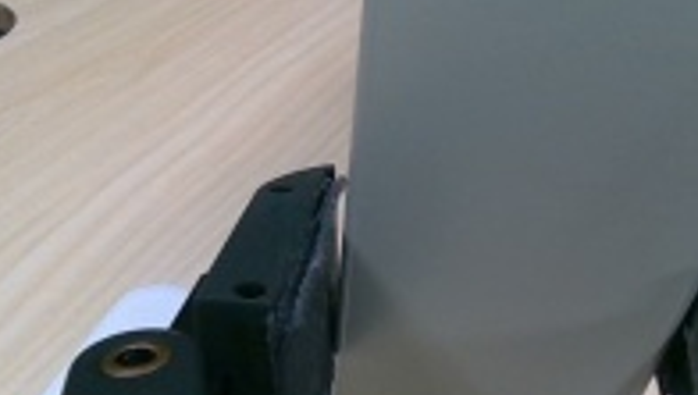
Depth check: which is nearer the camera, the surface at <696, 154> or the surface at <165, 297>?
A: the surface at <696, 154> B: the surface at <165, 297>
A
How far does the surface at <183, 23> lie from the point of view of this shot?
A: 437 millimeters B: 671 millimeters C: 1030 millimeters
A
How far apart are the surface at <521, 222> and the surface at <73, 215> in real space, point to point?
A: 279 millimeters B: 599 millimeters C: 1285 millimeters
A
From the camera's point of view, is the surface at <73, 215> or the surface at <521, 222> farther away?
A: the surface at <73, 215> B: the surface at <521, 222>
A
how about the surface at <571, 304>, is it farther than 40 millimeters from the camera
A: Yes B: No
A
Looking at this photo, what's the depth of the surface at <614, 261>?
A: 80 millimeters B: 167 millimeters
A
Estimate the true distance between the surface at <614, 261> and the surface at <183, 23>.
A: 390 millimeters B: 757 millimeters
A
